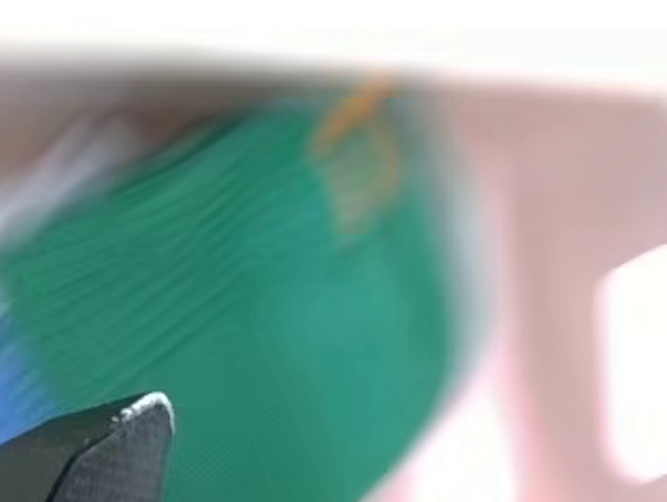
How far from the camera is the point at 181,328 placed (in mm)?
170

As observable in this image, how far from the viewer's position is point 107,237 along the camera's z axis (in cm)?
16.1

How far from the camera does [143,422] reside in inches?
3.67

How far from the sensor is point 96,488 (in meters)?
0.077

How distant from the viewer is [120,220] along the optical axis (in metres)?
0.162

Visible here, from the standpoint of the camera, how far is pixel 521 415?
0.926ft

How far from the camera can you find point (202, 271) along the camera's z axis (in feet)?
0.561
